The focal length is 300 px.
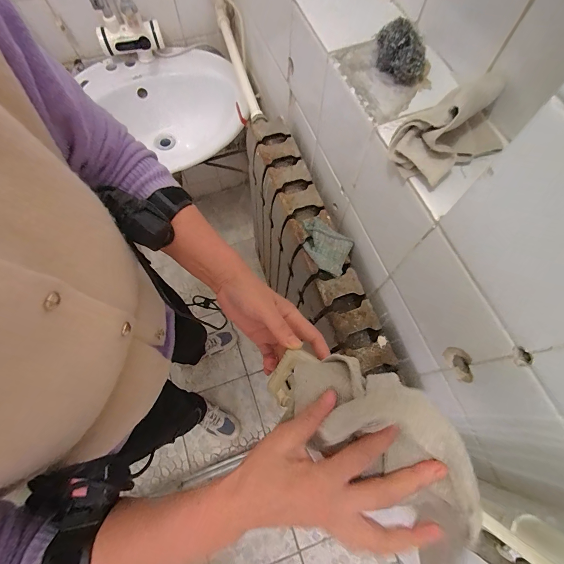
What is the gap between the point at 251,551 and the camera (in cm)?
105.6

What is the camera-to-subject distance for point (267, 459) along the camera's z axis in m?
0.247

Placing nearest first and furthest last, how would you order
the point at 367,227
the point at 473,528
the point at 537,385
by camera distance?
1. the point at 473,528
2. the point at 537,385
3. the point at 367,227

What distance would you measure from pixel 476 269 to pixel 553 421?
15.1 cm

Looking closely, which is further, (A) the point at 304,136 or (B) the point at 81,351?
(A) the point at 304,136

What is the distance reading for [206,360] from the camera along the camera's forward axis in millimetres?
1313

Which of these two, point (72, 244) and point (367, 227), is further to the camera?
point (367, 227)

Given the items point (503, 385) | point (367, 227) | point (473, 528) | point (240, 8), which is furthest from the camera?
point (240, 8)

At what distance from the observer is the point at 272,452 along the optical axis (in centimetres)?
24.9

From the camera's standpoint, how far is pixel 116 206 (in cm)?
31.3

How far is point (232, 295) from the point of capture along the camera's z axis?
1.104ft

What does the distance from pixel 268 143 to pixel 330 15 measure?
0.235m

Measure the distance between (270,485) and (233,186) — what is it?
5.328 ft

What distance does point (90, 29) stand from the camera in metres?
0.817

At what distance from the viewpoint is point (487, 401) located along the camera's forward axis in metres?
0.354

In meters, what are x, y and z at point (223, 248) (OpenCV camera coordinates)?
(-0.068, -0.039, 0.355)

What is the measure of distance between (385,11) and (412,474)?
0.630 metres

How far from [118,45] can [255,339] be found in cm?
97.0

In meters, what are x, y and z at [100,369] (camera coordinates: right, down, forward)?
(-0.166, 0.080, 0.276)

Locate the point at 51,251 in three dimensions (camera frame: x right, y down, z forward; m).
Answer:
(-0.180, -0.024, 0.236)

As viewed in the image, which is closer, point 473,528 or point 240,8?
point 473,528

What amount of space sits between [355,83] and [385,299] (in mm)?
332

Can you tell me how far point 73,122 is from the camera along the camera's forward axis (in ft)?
0.861
